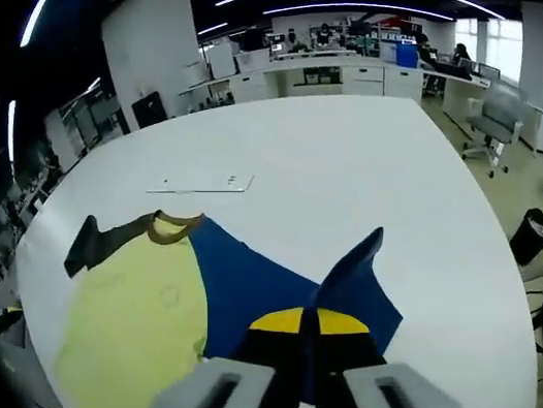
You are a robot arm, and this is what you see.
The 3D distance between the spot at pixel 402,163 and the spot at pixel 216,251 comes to 36.1 centimetres.
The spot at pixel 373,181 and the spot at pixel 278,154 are 21.0 centimetres apart.
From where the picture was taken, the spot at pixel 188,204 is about 39.9 centimetres away.
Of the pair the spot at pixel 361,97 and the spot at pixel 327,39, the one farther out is the spot at pixel 327,39.
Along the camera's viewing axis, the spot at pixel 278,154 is 45.9 centimetres out.
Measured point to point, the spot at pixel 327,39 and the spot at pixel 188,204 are 555.5 centimetres apart.
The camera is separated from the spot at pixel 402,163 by 35.7 centimetres.
